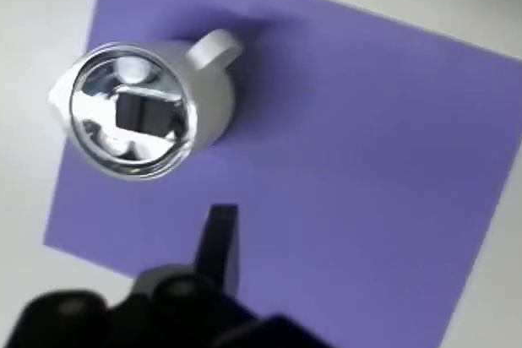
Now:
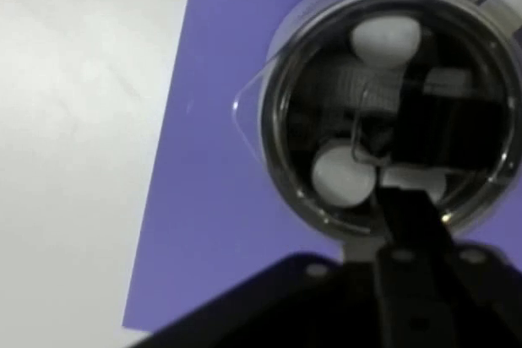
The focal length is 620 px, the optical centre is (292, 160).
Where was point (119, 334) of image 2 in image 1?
[41, 251]
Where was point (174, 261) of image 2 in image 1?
[75, 206]
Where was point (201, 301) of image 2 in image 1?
[90, 234]
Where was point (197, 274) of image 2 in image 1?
[88, 215]
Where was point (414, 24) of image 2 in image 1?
[146, 62]
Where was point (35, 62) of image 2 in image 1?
[2, 75]
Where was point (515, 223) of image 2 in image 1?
[284, 201]
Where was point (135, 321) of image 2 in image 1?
[51, 243]
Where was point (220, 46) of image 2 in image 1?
hidden
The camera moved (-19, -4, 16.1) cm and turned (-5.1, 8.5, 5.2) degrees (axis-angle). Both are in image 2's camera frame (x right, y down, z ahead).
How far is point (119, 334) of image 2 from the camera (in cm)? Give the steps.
In image 1: (41, 251)
Lens distortion: small
Corrected for the turn = (41, 251) rotated by (5.1, -8.5, -5.2) degrees = (-62, 228)
Shift in x = -62 − 119 = -181 px
Pixels from centre = -62 − 292 = -354 px
Depth = (focal length × move right − pixels from centre × move ahead) ÷ shift = (620 × (-19) − (-354) × 16.1) ÷ (-181) = (-11780 − (-5699.4)) ÷ (-181) = -6080.6 ÷ (-181) = 33.6 cm
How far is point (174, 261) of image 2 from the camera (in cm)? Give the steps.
In image 1: (75, 206)
Lens distortion: small
Corrected for the turn = (75, 206) rotated by (5.1, -8.5, -5.2) degrees = (-30, 177)
Shift in x = -30 − 174 = -204 px
Pixels from centre = -30 − 292 = -322 px
Depth = (focal length × move right − pixels from centre × move ahead) ÷ shift = (620 × (-19) − (-322) × 16.1) ÷ (-204) = (-11780 − (-5184.2)) ÷ (-204) = -6595.8 ÷ (-204) = 32.3 cm
